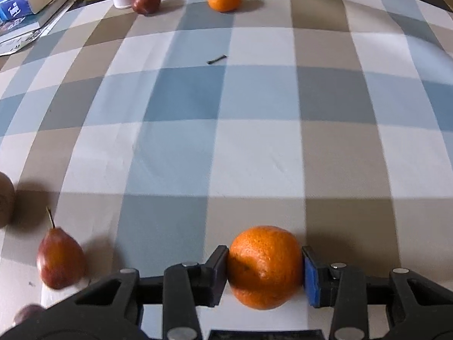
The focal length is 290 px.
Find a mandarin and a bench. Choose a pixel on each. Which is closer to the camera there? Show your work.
Mandarin: pixel (265, 267), depth ≈ 12.2 cm
Bench: pixel (260, 147), depth ≈ 20.6 cm
Compare the depths: 12.2 < 20.6
Closer to the camera: mandarin
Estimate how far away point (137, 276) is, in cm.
8.2
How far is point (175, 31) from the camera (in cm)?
27.0
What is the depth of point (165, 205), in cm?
18.5
